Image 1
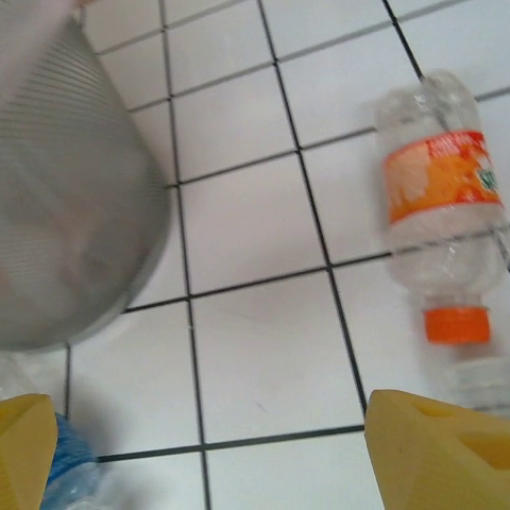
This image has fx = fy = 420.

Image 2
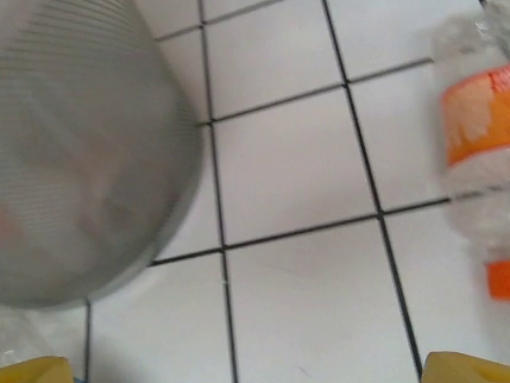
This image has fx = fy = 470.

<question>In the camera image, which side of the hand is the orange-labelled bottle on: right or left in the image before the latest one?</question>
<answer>right</answer>
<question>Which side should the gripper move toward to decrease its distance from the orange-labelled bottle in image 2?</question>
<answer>right</answer>
